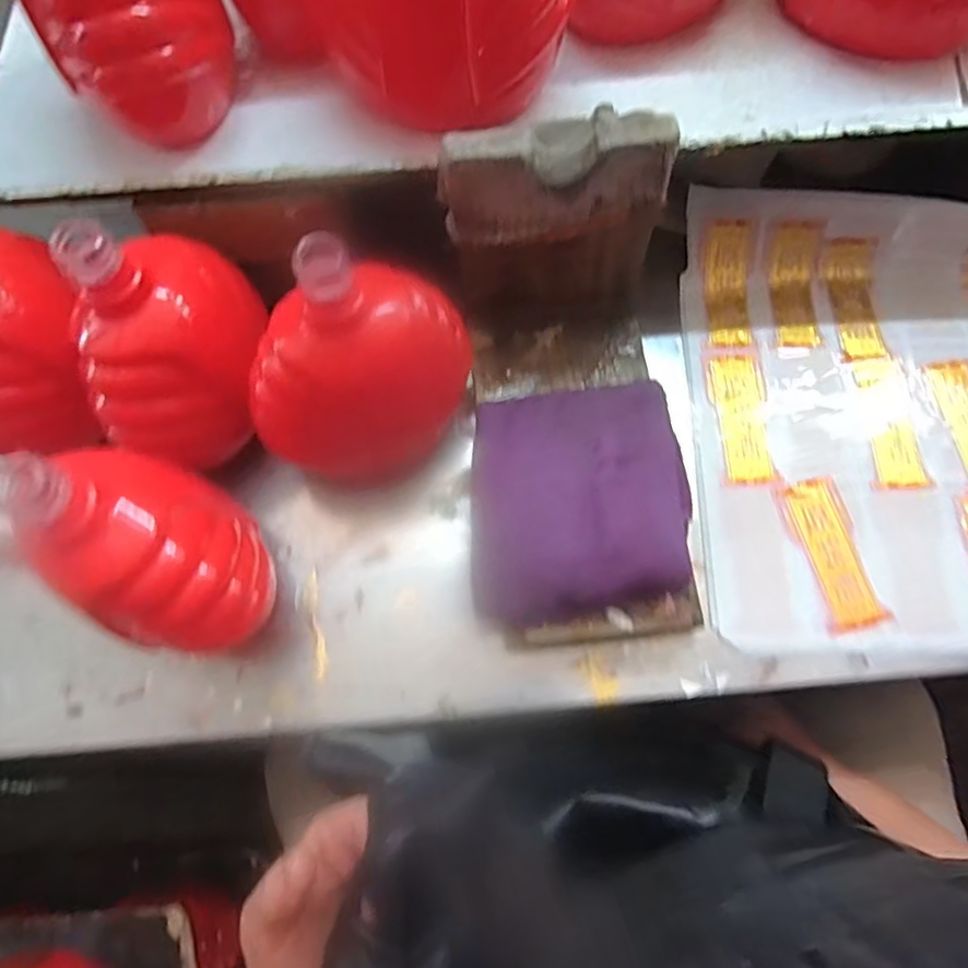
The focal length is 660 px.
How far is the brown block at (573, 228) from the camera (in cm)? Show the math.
Edge pixels: (437, 187), (669, 187)
True size ≈ 13.5 cm
Size in pixels = 669 - 437 = 232 px
Depth = focal length · true size / size in pixels = 660 · 13.5 / 232 = 38.4 cm
